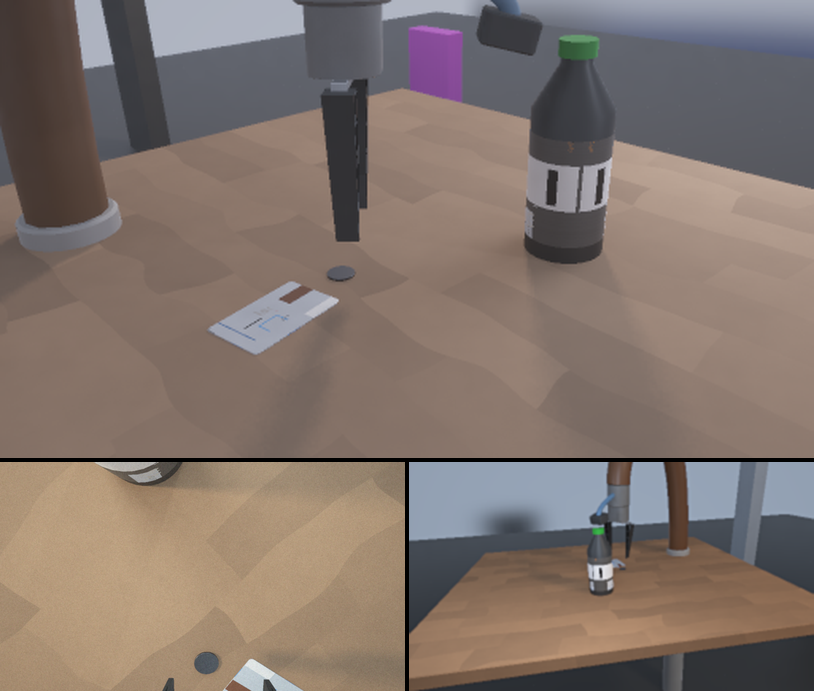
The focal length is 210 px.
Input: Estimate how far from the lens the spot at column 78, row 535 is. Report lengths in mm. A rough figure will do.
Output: 173 millimetres.
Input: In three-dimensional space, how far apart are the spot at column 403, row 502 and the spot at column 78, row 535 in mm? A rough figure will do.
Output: 266 millimetres.
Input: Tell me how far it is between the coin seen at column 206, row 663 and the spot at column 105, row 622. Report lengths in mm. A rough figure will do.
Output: 100 millimetres.
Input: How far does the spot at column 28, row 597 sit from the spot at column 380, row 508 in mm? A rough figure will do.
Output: 304 millimetres.
